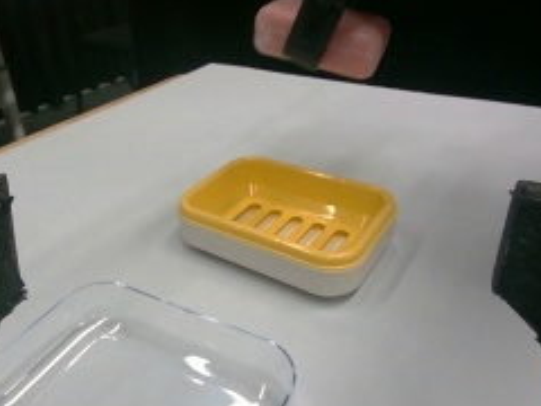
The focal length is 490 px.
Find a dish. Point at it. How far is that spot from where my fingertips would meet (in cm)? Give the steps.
Where the fingertips would meet: pixel (251, 211), depth ≈ 11.4 cm
Dish: pixel (289, 217), depth ≈ 35.6 cm
Ahead = object depth - fingertip depth = 35.6 - 11.4 = 24.2 cm
Right of the fingertips ≈ 4.8 cm
Down from the fingertips ≈ 2.1 cm
Straight-line distance = √(ahead² + right² + down²) = √(24.2² + 4.8² + 2.1²) = 24.8 cm
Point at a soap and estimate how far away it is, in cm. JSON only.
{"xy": [357, 43], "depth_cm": 28.4}
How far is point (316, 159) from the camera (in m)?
0.458
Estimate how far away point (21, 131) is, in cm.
187.8
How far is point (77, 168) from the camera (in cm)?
47.6
